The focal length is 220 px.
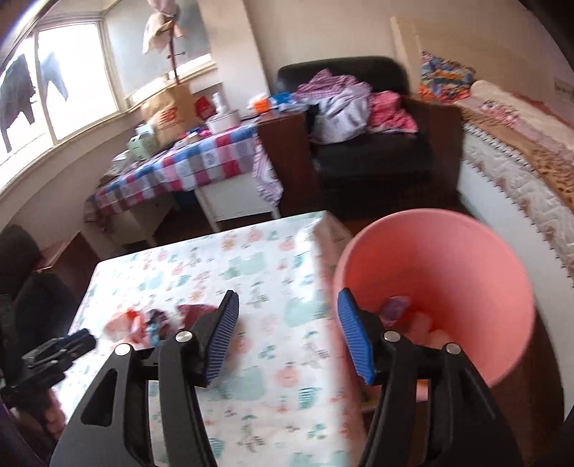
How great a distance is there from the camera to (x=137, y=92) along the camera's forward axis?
129.7 centimetres

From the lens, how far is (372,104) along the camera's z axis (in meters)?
0.850

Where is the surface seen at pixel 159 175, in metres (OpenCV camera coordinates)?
(-0.646, -0.308, 0.941)

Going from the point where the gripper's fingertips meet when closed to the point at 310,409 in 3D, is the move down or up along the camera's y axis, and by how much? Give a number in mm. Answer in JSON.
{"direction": "down", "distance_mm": 109}

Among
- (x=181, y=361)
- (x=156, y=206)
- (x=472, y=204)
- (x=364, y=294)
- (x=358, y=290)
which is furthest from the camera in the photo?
(x=156, y=206)

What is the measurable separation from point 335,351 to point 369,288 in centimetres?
12.4

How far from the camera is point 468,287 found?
0.754 ft

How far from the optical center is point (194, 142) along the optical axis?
96.7 cm

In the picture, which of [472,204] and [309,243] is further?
[472,204]

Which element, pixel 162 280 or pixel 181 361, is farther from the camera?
pixel 162 280

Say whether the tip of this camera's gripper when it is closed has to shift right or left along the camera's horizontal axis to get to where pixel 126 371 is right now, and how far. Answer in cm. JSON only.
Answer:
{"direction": "left", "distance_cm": 5.5}

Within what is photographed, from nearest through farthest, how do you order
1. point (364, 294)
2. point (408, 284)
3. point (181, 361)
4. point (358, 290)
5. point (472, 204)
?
point (181, 361), point (358, 290), point (364, 294), point (408, 284), point (472, 204)

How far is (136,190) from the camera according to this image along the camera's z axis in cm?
99.9

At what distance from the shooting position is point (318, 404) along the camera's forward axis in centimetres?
14.5

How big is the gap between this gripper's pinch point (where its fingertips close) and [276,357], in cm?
10.5

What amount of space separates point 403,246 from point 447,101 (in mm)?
1229

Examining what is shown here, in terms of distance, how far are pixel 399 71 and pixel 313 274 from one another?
145.8cm

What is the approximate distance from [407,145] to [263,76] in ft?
3.198

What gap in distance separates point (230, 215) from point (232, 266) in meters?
0.906

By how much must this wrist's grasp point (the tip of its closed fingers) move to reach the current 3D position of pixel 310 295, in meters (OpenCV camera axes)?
(0.024, 0.027, 0.105)

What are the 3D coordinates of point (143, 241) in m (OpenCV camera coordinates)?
(-1.051, 0.033, 1.361)

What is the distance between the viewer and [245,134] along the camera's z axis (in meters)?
0.840

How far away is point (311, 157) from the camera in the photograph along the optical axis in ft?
2.825

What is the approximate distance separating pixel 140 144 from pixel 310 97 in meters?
1.059

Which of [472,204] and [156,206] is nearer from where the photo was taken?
[472,204]

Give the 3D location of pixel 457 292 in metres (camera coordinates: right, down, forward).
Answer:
(0.254, 0.083, 0.251)

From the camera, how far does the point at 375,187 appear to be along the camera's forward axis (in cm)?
89.9
